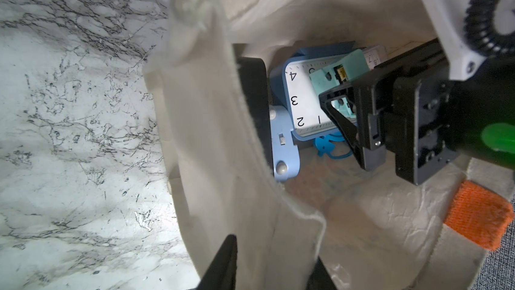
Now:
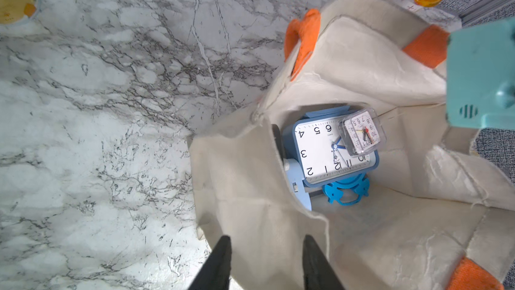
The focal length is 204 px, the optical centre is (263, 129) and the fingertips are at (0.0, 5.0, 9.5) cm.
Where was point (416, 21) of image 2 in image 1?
out of view
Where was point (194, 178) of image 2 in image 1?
[161, 126]
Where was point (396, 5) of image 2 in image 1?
out of view
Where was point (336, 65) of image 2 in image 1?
out of view
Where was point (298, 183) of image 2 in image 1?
[285, 134]
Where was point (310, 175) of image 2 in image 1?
[301, 126]
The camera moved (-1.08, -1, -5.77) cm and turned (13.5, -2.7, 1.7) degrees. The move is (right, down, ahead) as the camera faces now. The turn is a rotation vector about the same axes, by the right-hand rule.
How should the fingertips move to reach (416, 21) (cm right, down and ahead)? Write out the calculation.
Match in image 1: out of view, so can't triangulate
Estimated depth ≈ 19.0 cm
Right of the camera ≈ 14.3 cm
Down from the camera ≈ -9.5 cm
From the fingertips = (right, down, depth) − fingertips = (14.3, -9.5, 19.0) − (0.0, 5.0, 9.5) = (14.3, -14.5, 9.5) cm
Would closing now pinch that exact spot? no
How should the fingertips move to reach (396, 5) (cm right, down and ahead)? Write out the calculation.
Match in image 1: out of view, so can't triangulate
Estimated depth ≈ 18.6 cm
Right of the camera ≈ 12.2 cm
Down from the camera ≈ -10.6 cm
From the fingertips = (right, down, depth) − fingertips = (12.2, -10.6, 18.6) − (0.0, 5.0, 9.5) = (12.2, -15.6, 9.1) cm
Would closing now pinch that exact spot? no
